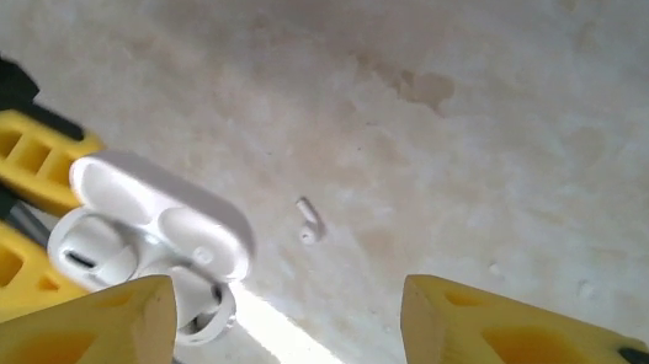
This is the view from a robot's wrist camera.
1. Is the target, the charging case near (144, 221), left or right of where the fingers are?
Left
2. How far forward must the end effector still travel before its fingertips draw even with the charging case? (in cm)
Approx. 4.4 cm
